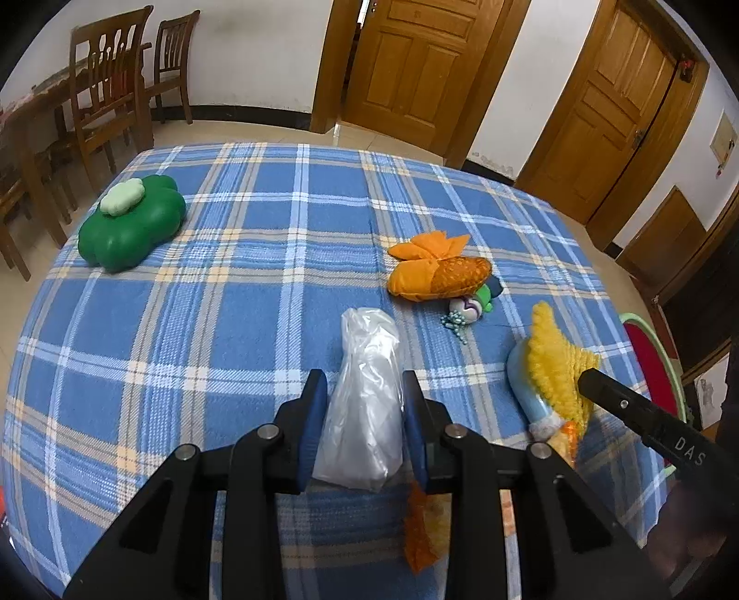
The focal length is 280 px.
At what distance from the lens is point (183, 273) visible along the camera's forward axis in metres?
0.15

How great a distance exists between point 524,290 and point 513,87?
1.59 metres

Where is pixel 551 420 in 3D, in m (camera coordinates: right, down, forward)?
(0.105, 0.065, 0.126)

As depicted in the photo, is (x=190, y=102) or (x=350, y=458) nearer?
(x=350, y=458)

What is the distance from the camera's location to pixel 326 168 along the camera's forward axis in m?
0.25

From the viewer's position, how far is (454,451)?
0.225 ft

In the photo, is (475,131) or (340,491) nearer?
(340,491)

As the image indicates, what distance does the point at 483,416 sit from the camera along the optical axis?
14.0cm

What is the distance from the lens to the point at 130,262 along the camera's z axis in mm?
138

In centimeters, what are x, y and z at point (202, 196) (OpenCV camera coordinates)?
(-13.7, -9.1, 19.6)

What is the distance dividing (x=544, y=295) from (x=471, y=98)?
1.67 metres

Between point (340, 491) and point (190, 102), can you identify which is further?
point (190, 102)

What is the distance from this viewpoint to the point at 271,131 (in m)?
1.49

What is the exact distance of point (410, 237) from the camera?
8.35 inches

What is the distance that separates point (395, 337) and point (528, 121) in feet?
5.78

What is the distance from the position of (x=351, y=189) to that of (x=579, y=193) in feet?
7.48

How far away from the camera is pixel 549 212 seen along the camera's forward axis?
1.071 feet
